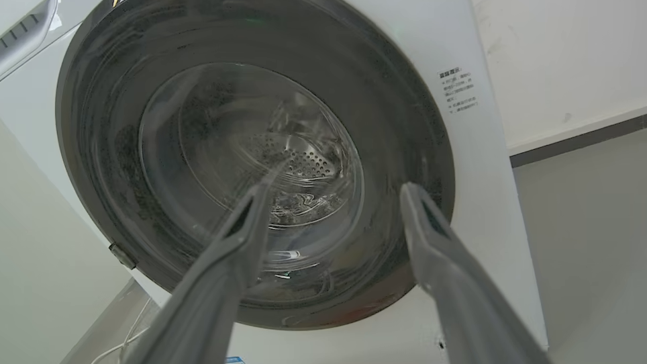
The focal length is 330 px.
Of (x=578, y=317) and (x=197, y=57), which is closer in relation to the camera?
(x=197, y=57)

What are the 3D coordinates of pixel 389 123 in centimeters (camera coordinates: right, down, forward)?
(6.8, -6.1, 34.1)

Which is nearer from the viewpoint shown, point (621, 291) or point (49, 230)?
point (621, 291)

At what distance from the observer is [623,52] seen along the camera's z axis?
31.42 inches

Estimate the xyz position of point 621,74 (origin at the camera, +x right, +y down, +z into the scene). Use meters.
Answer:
(0.780, -0.282, 0.826)

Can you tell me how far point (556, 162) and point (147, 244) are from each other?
41.27 inches

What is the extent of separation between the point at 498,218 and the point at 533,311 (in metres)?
0.188

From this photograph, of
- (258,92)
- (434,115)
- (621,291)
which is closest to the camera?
(434,115)

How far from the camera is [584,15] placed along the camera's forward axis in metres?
0.774

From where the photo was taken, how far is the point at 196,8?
32.1cm

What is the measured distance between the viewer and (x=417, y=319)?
53.2cm

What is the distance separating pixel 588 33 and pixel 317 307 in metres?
0.923

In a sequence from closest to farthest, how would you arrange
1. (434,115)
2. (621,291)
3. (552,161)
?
(434,115) → (621,291) → (552,161)

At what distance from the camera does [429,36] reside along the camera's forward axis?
0.326 m

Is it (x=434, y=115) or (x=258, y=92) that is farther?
(x=258, y=92)

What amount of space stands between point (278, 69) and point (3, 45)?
38.8 cm

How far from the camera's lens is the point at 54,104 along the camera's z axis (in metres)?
0.446

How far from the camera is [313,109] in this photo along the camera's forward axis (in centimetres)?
40.3

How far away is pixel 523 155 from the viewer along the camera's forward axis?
0.990 metres

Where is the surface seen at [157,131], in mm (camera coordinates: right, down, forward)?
(-223, -68, 448)

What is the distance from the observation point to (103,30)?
35.2 centimetres

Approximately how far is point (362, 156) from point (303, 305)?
0.875ft

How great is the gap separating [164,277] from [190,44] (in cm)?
36.0
